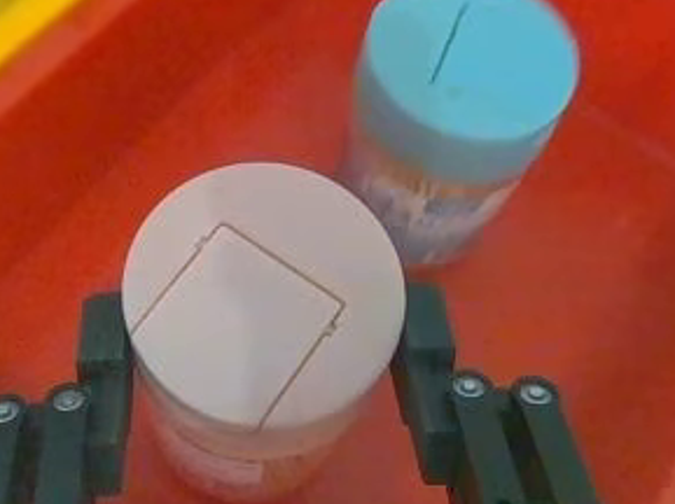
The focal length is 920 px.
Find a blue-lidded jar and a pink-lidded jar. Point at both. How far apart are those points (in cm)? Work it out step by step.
Blue-lidded jar: at (470, 94), depth: about 20.3 cm
Pink-lidded jar: at (237, 318), depth: about 15.8 cm
Offset across the image: about 6.7 cm
Depth offset = 20.3 - 15.8 = 4.5 cm
Total distance = sqrt(offset across the image^2 + depth offset^2) = sqrt(6.7^2 + 4.5^2) = 8.1 cm
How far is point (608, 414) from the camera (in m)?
0.249
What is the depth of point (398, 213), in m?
0.229
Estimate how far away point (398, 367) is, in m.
0.158
